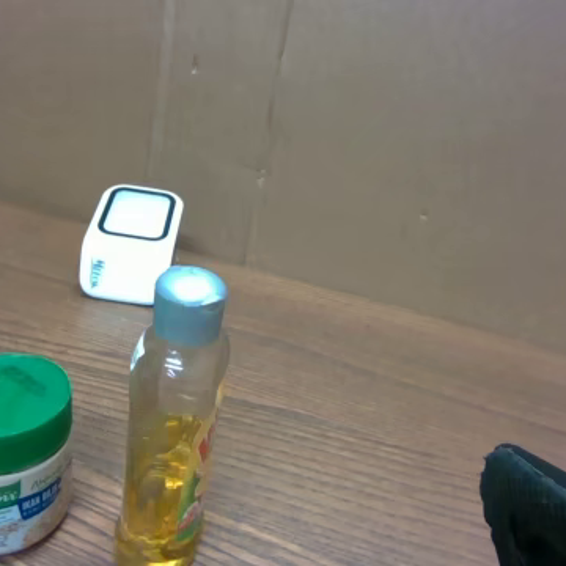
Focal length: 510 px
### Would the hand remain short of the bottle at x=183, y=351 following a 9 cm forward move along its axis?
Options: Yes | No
Yes

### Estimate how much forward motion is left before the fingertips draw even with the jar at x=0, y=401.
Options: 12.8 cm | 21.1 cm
12.8 cm

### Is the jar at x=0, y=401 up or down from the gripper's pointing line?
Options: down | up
down

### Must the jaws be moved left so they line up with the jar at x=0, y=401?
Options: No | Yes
Yes

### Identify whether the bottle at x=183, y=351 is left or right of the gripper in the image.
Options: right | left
left

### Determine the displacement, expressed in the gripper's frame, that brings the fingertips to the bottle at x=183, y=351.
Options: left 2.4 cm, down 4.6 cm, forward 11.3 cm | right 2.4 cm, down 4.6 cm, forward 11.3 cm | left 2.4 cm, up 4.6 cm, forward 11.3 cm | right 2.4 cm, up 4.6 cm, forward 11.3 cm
left 2.4 cm, down 4.6 cm, forward 11.3 cm

